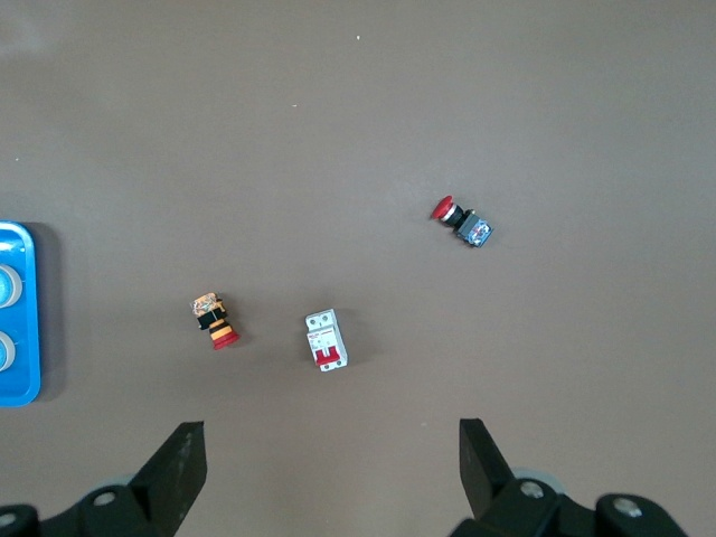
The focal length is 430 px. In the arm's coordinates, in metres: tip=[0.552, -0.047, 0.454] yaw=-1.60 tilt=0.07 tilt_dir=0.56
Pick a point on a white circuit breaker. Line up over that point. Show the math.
White circuit breaker: pixel (324, 332)
Where the gripper would land: (361, 292)
Gap right in the picture ~ -0.047 m
Gap up in the picture ~ -0.045 m
Picture right, in the arm's axes = (cos(yaw), sin(yaw)) = (cos(-1.60), sin(-1.60)) = (-0.029, -1.000)
Picture up, in the arm's axes = (-sin(yaw), cos(yaw)) = (1.000, -0.029)
Move = gap right * picture right + gap up * picture up = -0.047 * (-0.029, -1.000) + (-0.045) * (1.000, -0.029) = (-0.044, 0.048) m
Target = tip + move = (0.552, -0.047) + (-0.044, 0.048) = (0.508, 0.001) m
Distance to move = sqrt((-0.044)**2 + 0.048**2) = 0.065 m
Lined up before the move (within 0.02 m)? 0.065 >= 0.02, so no
